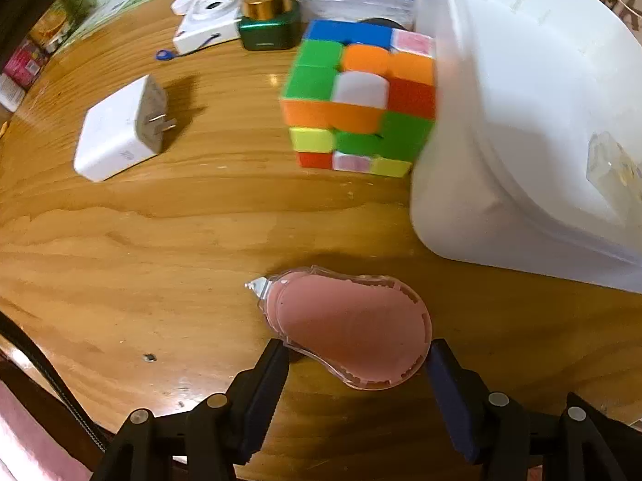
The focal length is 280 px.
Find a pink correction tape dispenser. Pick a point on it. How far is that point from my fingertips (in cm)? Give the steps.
Where the fingertips would meet: pixel (354, 346), depth ≈ 13.1 cm
Pink correction tape dispenser: pixel (366, 327), depth ≈ 11.1 cm
Ahead = object depth − fingertip depth = 11.1 − 13.1 = -2.0 cm
Right of the fingertips ≈ 0.5 cm
Down from the fingertips ≈ -1.3 cm
Straight-line distance = √(ahead² + right² + down²) = √((-2.0)² + 0.5² + (-1.3)²) = 2.4 cm
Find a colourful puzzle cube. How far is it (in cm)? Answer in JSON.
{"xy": [358, 99], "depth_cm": 8.3}
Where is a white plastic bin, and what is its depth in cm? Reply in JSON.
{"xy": [539, 68], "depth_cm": 15.9}
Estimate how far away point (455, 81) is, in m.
0.065
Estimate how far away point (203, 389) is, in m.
0.121
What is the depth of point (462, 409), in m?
0.074
